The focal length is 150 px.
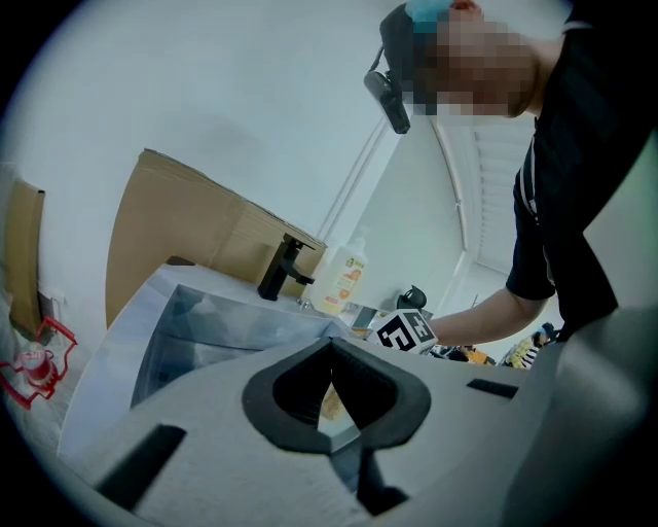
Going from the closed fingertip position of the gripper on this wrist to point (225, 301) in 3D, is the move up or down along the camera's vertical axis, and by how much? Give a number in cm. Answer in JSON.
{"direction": "down", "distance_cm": 2.7}

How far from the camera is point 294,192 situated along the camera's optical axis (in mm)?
451

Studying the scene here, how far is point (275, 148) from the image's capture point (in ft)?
1.227

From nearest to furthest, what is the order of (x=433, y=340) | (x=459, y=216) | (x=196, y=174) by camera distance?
(x=433, y=340)
(x=196, y=174)
(x=459, y=216)

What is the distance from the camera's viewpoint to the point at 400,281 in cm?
145.6

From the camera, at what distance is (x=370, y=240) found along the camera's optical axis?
102.4 centimetres

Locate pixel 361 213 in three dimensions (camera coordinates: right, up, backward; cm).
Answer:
(12.8, 19.1, -60.1)

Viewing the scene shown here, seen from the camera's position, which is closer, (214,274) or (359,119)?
(214,274)

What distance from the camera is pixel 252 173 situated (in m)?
0.364

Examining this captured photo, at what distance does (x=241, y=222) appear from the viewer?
1.212 ft

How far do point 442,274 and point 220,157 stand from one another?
3141mm

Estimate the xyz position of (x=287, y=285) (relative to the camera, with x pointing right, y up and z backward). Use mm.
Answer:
(-135, -79, -484)

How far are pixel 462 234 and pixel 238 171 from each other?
3.811 meters

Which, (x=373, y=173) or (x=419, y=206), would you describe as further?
(x=419, y=206)

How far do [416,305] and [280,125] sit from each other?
1600 mm

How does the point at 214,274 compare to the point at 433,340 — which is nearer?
the point at 433,340

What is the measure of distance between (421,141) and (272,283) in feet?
5.378

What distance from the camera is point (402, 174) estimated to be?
102.9 centimetres

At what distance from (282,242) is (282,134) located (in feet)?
1.065

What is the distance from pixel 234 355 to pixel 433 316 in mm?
3864

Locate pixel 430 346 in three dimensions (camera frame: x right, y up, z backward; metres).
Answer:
(0.145, -0.122, -0.183)

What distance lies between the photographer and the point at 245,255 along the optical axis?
1.303ft

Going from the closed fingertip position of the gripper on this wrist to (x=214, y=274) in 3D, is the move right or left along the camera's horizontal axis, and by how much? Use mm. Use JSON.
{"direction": "left", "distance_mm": 289}

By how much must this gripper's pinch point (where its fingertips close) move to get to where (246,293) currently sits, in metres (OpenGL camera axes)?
(-0.204, -0.024, -0.226)

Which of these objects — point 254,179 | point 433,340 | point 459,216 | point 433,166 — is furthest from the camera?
point 459,216

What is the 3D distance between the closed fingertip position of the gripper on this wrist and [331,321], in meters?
0.372

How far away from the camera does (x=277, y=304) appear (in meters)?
0.375
